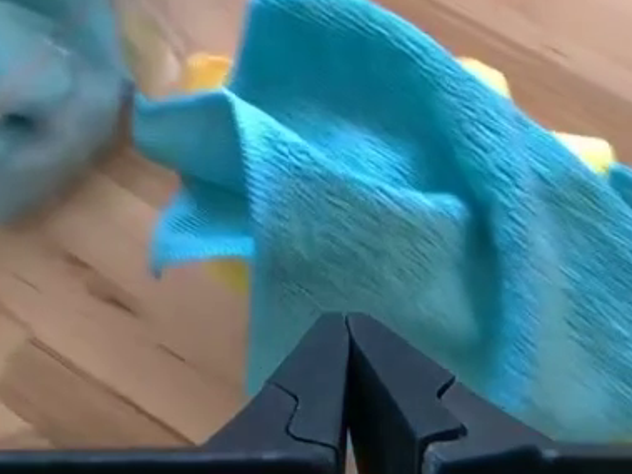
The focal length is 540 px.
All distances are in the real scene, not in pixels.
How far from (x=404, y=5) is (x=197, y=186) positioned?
0.477 feet

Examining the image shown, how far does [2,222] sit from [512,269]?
25.7cm

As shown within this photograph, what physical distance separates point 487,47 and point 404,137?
0.312 feet

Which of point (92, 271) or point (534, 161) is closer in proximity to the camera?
point (534, 161)

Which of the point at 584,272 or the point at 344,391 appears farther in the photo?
the point at 584,272

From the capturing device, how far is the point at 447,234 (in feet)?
0.607

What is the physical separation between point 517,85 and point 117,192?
0.686 ft

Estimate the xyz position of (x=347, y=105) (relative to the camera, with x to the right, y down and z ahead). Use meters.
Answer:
(0.013, -0.053, 0.220)

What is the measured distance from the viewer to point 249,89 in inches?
9.19

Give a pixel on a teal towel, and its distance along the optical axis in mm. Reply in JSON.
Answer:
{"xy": [456, 227], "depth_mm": 189}

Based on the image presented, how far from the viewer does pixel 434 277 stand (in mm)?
182

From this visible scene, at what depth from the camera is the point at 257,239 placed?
0.514ft

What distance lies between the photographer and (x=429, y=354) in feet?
0.617

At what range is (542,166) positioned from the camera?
0.200 metres

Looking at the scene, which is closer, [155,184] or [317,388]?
[317,388]

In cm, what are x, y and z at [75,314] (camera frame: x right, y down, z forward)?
(-12.7, 4.1, 27.9)

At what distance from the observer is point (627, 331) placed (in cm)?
19.4

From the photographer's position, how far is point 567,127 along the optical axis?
0.856 ft
